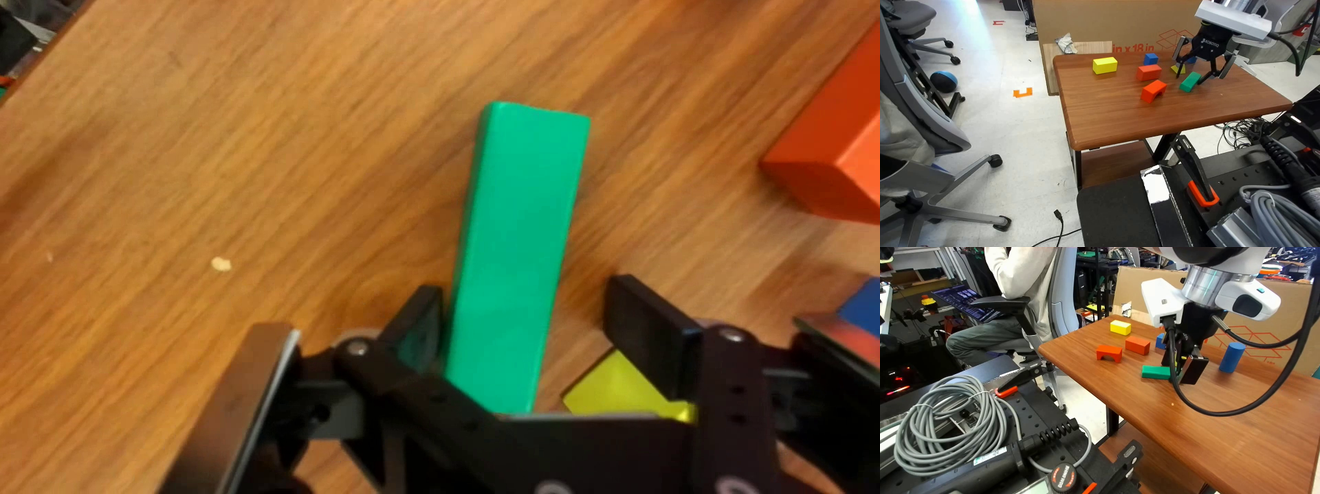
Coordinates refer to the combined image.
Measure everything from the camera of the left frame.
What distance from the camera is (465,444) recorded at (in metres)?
0.079

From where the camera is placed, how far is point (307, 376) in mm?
115

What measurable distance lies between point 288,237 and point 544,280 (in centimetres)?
8.6

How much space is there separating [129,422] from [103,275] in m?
0.053

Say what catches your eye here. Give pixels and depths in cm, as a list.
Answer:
- green rectangular block [517,247]: 15.7 cm

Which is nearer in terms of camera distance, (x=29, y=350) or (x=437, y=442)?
(x=437, y=442)

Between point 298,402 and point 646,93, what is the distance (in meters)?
0.145

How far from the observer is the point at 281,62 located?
157 mm

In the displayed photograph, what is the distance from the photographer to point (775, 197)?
18.2cm

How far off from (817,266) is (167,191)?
232mm

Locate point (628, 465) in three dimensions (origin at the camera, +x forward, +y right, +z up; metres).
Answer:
(0.081, 0.030, -0.035)

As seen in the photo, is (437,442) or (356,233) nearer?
(437,442)

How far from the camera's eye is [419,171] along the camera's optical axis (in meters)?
0.169

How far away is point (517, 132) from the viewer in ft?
0.491

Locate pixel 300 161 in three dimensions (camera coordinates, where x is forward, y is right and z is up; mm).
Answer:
(164, -46, 29)

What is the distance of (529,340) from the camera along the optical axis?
16.2 centimetres

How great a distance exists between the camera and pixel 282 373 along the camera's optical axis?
0.107m
